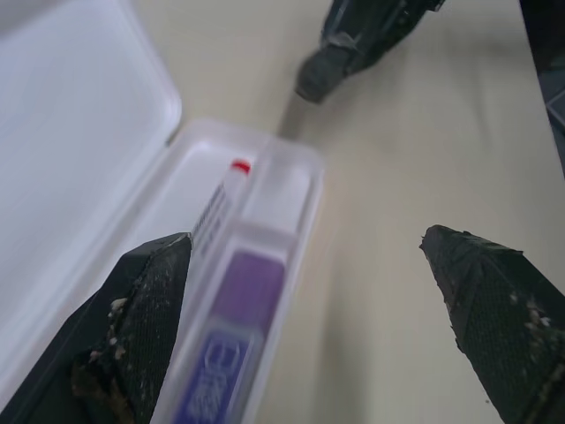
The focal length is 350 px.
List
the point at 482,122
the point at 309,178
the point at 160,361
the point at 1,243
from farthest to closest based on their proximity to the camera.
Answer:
the point at 482,122, the point at 309,178, the point at 1,243, the point at 160,361

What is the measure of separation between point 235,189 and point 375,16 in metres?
0.108

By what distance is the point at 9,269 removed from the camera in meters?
0.127

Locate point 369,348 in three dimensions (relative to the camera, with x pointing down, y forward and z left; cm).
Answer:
(6.0, 15.3, -3.9)

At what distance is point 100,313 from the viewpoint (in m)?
0.062

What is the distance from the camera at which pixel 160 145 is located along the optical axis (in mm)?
203

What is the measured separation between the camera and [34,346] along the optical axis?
13.7 centimetres

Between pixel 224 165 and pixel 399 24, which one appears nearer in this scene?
pixel 399 24

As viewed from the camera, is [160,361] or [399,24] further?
[399,24]

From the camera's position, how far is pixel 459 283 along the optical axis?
0.277 feet

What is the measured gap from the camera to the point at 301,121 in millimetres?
234

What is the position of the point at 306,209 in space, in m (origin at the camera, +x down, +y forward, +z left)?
(-0.002, 0.191, -0.013)

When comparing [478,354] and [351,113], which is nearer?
[478,354]

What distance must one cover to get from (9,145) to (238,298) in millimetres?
105

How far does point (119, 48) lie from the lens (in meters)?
0.166

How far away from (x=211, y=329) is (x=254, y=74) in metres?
0.192

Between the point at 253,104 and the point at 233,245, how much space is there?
112 mm

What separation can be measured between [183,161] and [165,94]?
0.039 meters

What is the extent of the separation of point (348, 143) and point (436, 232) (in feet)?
0.453

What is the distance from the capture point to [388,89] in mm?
263

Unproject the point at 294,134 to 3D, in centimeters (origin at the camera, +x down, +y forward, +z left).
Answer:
(-5.2, 22.6, -0.8)

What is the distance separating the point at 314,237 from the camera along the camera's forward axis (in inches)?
7.22

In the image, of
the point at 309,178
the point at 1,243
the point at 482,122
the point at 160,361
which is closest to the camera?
the point at 160,361
